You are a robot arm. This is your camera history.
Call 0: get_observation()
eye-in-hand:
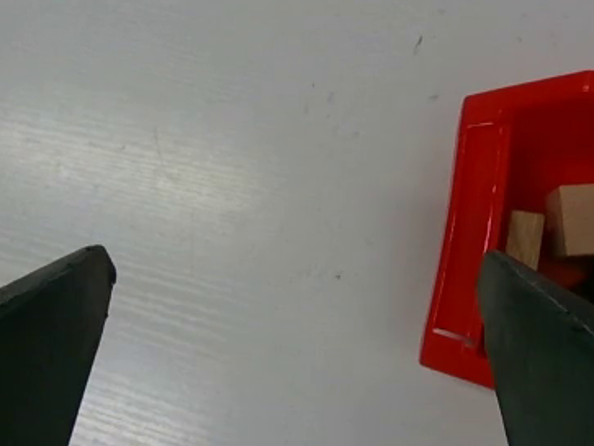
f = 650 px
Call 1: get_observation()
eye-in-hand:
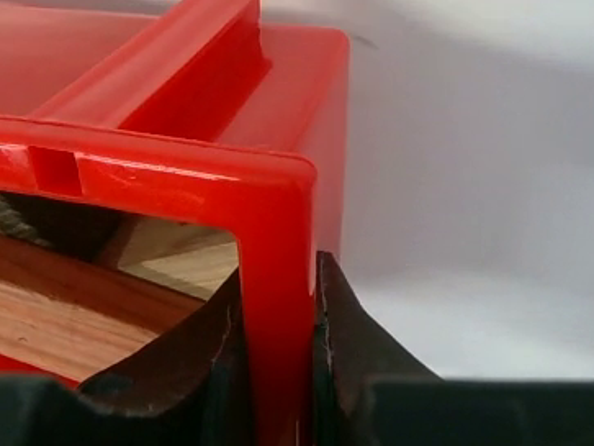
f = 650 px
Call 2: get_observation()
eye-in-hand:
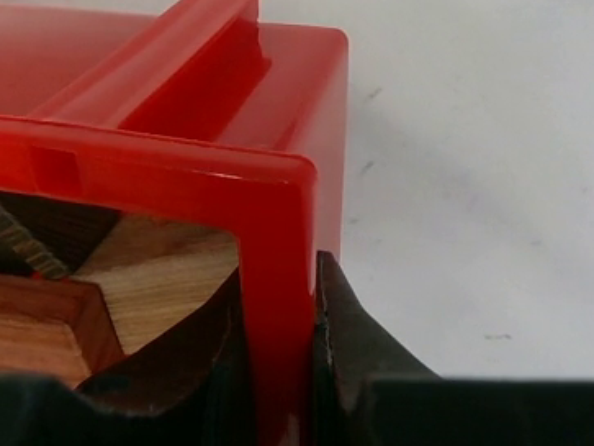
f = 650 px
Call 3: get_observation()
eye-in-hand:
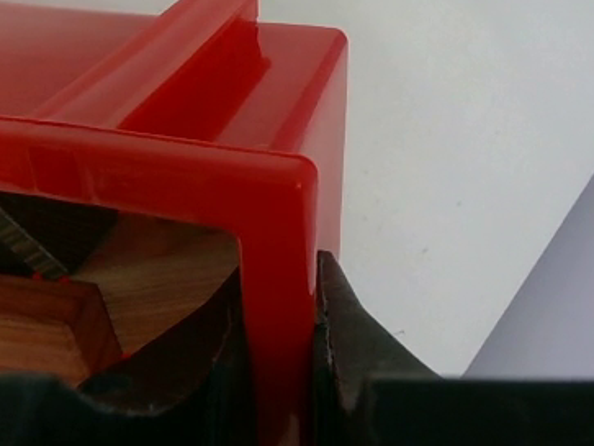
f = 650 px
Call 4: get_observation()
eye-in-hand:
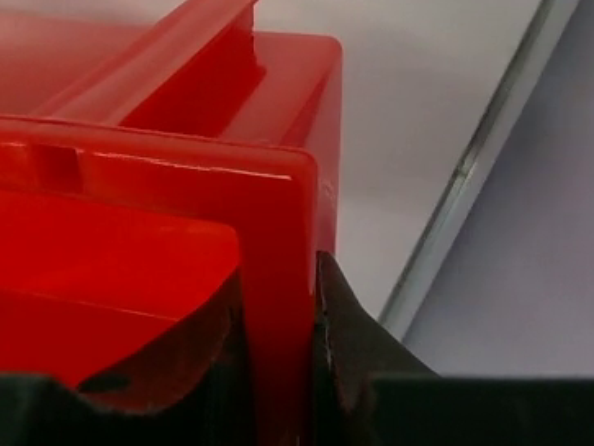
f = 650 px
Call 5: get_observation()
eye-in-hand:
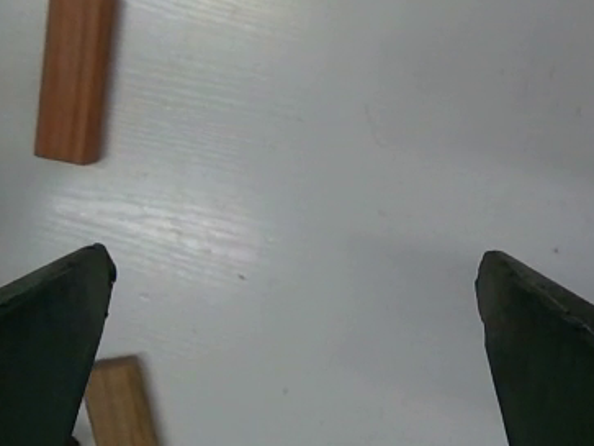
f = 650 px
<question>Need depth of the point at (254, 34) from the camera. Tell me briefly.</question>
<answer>32.3 cm, roughly.</answer>
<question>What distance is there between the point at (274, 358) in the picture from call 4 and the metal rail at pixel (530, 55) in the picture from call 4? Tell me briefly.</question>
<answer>The distance is about 21.4 cm.</answer>
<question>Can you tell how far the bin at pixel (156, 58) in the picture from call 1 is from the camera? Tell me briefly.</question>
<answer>Approximately 12.0 cm.</answer>
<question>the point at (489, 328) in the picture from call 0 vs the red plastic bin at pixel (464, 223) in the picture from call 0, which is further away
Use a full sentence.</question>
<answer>The red plastic bin at pixel (464, 223) in the picture from call 0 is further.</answer>
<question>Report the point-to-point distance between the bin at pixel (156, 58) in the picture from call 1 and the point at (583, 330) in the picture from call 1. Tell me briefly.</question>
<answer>Approximately 17.6 cm.</answer>
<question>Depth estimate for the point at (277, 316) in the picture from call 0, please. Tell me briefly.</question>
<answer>Roughly 30.9 cm.</answer>
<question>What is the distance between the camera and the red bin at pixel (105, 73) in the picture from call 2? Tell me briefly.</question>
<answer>About 11.8 cm from the camera.</answer>
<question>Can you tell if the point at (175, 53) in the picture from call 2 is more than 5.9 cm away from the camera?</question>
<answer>Yes</answer>
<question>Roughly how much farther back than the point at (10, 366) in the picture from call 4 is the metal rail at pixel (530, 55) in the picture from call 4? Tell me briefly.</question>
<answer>6.7 cm.</answer>
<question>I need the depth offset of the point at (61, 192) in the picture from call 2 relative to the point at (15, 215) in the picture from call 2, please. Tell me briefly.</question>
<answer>Something like -6.9 cm.</answer>
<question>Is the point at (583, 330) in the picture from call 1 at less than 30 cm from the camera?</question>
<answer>Yes</answer>
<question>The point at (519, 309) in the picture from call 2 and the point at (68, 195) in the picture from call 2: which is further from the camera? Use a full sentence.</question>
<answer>The point at (519, 309) in the picture from call 2 is the more distant one.</answer>
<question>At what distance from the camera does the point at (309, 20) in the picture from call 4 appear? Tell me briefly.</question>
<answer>The depth is 24.3 cm.</answer>
